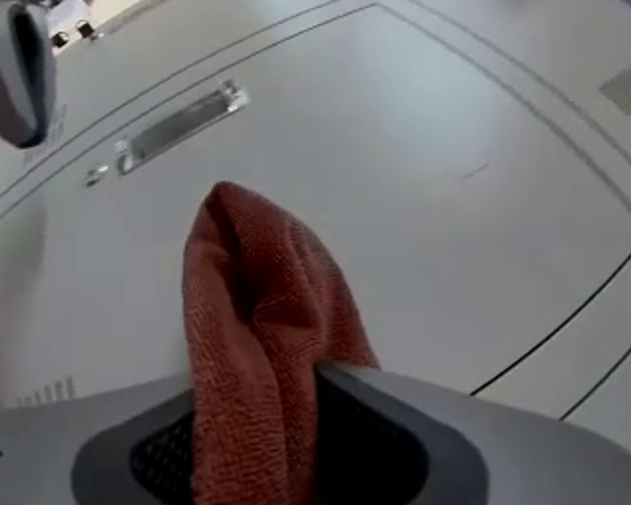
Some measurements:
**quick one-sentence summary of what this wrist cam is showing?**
A gripper is holding a folded reddish-brown cloth in front of a smooth pale grey surface with a shiny metallic strip on it.

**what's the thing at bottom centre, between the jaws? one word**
Cloth

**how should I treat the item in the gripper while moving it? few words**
Keep it pinched so it doesn't slip

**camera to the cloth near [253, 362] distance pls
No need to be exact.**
9 centimeters

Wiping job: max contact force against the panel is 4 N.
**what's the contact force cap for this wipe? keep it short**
4 N max

